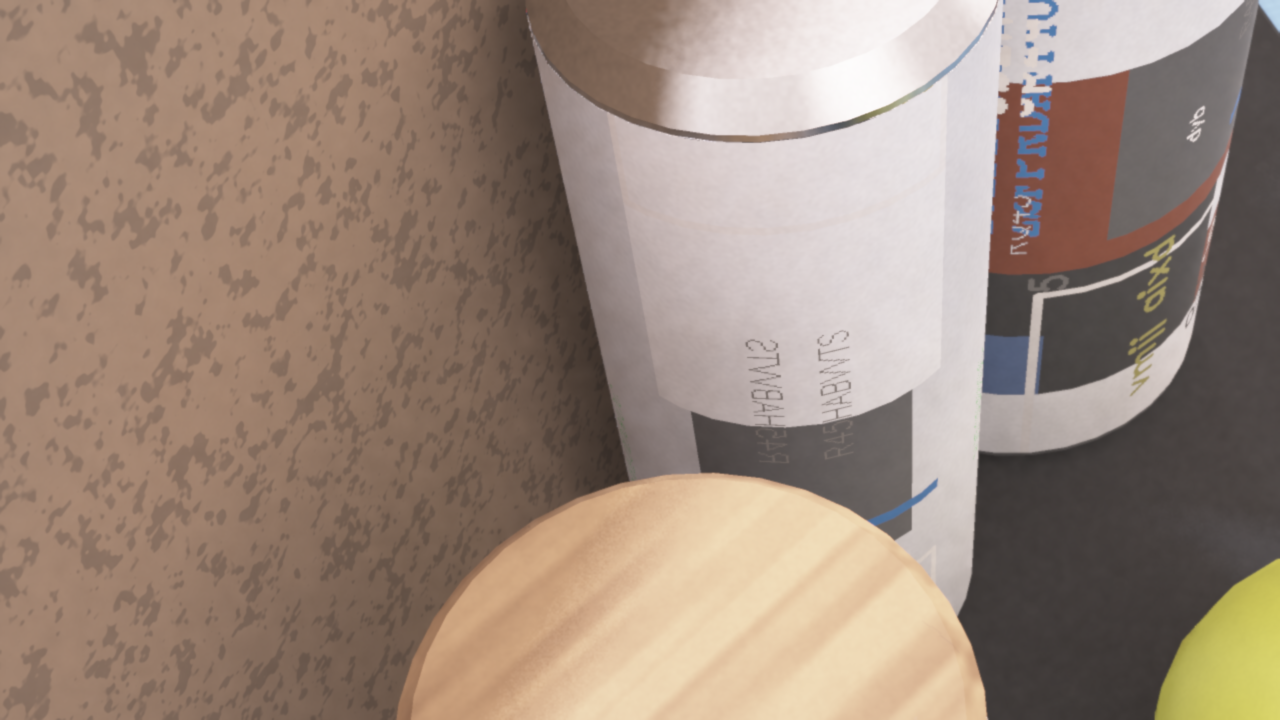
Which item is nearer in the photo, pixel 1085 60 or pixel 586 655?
pixel 586 655

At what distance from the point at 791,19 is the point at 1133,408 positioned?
5.58 inches

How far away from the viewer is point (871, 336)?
210 mm

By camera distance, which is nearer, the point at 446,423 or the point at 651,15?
the point at 651,15

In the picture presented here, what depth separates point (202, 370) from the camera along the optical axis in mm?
179

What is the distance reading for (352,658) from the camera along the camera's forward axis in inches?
8.96

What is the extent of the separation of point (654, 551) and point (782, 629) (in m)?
0.02

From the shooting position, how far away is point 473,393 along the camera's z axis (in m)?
0.24

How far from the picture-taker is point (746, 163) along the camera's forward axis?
18.5cm

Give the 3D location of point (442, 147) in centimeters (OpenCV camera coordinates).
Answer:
(-2.3, -2.5, 20.9)

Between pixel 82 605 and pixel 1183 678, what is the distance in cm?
14.3

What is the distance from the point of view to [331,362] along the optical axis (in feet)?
0.66

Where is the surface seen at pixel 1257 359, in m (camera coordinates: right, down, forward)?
(0.109, 0.000, 0.315)

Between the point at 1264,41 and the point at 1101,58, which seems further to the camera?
the point at 1264,41

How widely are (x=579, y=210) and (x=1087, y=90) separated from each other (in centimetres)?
7.3

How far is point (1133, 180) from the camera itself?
0.25 metres

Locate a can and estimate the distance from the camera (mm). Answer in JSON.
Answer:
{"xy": [789, 241], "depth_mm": 194}

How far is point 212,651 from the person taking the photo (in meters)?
0.20
